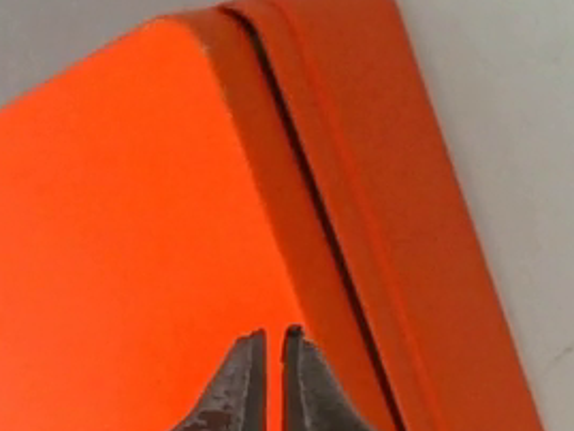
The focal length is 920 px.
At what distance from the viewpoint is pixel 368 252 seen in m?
0.234

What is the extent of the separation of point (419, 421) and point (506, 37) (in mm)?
106

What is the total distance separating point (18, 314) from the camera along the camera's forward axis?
30.1 cm

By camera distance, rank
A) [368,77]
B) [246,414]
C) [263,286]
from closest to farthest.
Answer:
[246,414] < [263,286] < [368,77]

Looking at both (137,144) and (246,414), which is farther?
(137,144)

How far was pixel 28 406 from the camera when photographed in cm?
31.3

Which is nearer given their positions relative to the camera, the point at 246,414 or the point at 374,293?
the point at 246,414

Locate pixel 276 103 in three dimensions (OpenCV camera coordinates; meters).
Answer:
(-0.003, -0.027, 0.226)

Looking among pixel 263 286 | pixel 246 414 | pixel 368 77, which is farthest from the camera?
pixel 368 77

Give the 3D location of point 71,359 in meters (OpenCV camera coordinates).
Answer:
(-0.068, 0.046, 0.289)

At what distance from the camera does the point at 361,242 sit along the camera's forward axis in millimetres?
233

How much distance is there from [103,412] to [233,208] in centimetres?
9.7

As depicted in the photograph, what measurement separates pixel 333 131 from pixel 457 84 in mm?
50

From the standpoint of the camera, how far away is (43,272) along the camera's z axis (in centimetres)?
28.6

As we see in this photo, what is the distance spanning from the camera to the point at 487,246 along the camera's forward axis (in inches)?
10.69

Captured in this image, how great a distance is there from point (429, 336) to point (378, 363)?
0.066 feet

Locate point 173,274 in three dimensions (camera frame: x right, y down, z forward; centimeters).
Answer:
(-3.1, 1.6, 24.9)

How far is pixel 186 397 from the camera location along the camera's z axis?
26.0 cm

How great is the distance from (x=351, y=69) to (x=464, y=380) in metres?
0.089

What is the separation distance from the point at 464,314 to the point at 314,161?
0.216 ft

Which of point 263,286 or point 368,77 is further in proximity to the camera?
point 368,77

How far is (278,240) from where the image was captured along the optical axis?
0.222 meters

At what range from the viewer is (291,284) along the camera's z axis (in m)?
0.222
